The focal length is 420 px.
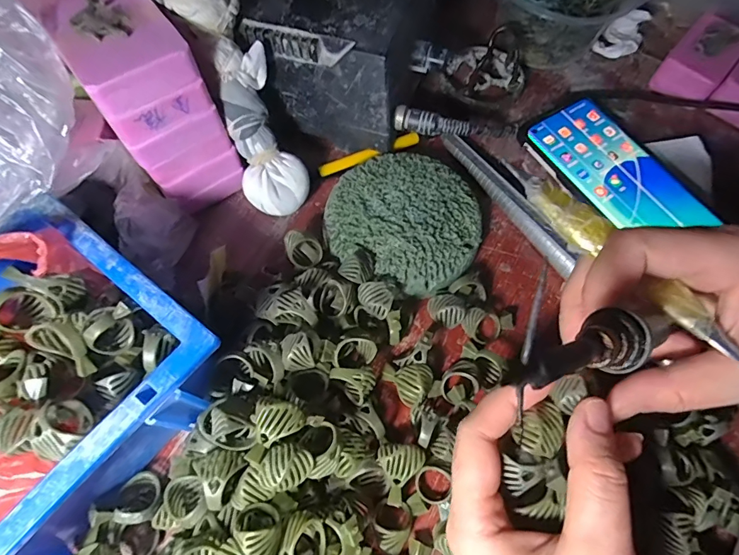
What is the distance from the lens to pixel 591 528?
5.87 inches

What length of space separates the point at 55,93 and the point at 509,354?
29.0 cm

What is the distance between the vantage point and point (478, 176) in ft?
1.021

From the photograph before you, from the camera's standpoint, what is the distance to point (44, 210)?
0.696 ft

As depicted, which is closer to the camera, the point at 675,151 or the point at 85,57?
the point at 85,57

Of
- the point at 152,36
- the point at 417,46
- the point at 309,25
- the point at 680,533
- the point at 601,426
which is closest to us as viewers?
the point at 601,426

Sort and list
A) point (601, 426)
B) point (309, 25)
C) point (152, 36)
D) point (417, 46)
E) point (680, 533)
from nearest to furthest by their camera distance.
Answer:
point (601, 426)
point (680, 533)
point (152, 36)
point (309, 25)
point (417, 46)

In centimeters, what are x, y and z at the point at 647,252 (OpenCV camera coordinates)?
(11.3, -1.0, 16.7)

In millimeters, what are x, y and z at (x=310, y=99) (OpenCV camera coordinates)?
(-39, -121, 291)

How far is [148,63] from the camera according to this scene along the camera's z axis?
0.691ft

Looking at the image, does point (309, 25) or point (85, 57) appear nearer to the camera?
point (85, 57)

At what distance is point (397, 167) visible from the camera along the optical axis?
11.62 inches

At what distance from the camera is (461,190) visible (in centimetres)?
28.9

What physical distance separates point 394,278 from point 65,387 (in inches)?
6.85

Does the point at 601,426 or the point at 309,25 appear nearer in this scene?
the point at 601,426

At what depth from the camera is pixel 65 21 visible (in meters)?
0.221

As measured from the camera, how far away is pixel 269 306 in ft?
0.778

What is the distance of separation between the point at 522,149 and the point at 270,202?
7.84 inches

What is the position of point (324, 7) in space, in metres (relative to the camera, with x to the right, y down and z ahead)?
(-0.027, -0.167, 0.264)

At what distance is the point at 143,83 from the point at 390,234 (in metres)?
0.154

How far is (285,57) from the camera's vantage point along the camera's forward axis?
26.8 centimetres

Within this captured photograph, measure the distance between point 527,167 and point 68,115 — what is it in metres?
0.299

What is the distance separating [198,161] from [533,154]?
0.243m
